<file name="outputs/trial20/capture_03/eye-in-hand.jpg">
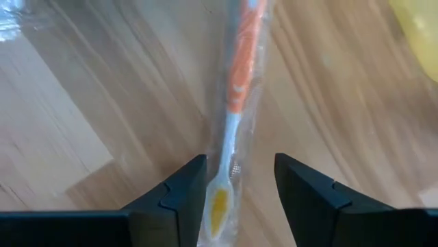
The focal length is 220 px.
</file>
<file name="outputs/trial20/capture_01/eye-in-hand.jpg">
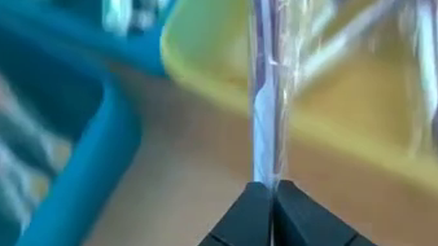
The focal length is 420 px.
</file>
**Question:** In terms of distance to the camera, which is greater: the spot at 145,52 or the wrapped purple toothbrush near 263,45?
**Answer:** spot at 145,52

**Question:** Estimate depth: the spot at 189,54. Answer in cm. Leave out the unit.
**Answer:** 21.1

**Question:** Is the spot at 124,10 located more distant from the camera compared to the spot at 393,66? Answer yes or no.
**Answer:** Yes

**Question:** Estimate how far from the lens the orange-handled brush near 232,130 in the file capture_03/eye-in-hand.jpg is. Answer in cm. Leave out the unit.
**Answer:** 10.9

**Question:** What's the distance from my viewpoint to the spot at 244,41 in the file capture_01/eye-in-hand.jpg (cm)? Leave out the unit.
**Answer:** 24.2

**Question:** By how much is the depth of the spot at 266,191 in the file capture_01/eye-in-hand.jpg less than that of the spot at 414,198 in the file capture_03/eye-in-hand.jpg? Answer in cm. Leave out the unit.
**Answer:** 2.1

